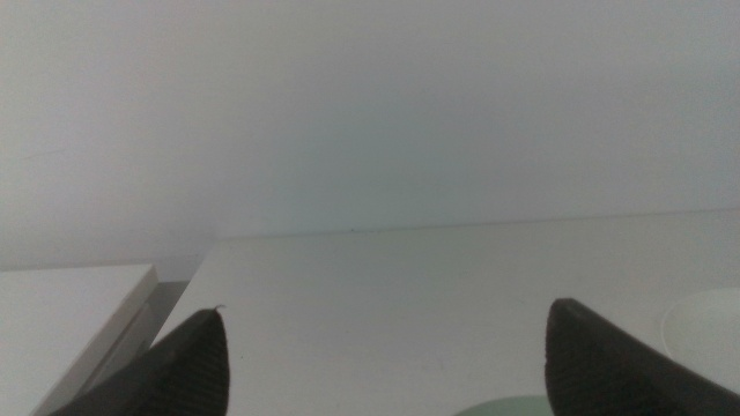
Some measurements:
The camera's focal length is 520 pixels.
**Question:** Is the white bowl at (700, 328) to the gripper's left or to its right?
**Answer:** Right, that's it.

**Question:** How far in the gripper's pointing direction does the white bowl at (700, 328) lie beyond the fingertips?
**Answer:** 25.5 centimeters from the fingertips.

